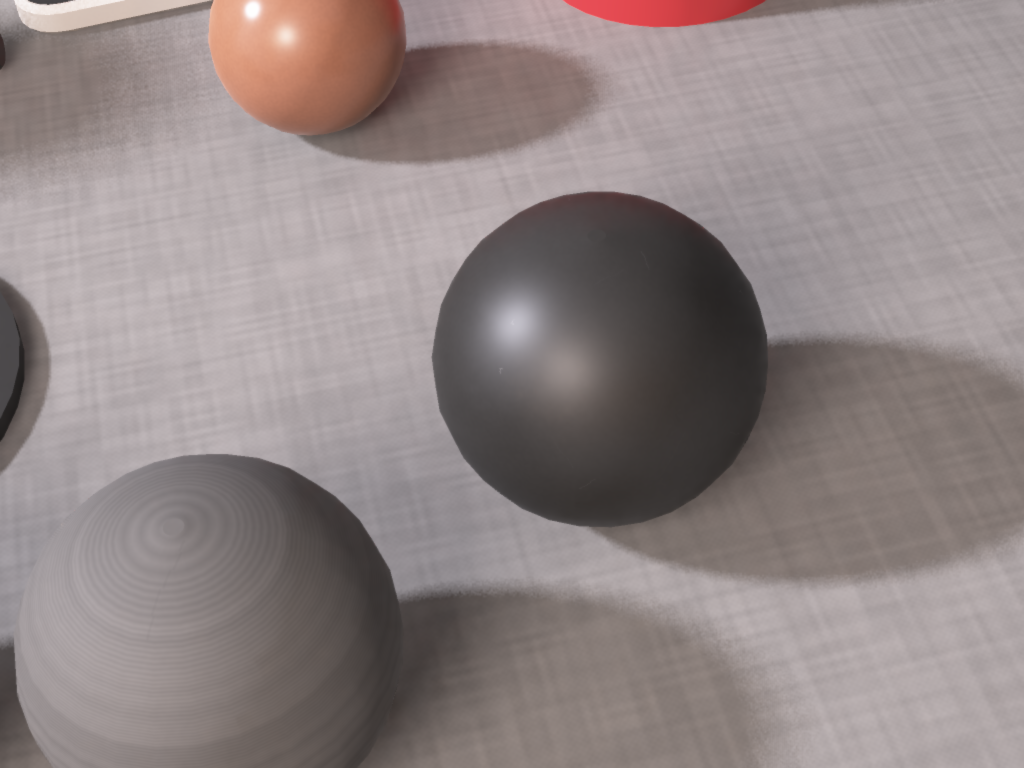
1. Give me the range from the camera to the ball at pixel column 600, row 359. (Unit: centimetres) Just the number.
25.4
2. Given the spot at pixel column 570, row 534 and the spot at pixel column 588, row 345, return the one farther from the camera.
spot at pixel column 570, row 534
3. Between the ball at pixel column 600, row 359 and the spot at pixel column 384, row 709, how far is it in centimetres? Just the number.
6.2
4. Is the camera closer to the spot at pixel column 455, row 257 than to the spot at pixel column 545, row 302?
no
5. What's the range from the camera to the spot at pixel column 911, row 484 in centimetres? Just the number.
29.7
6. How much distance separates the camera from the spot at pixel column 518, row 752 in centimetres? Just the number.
26.5
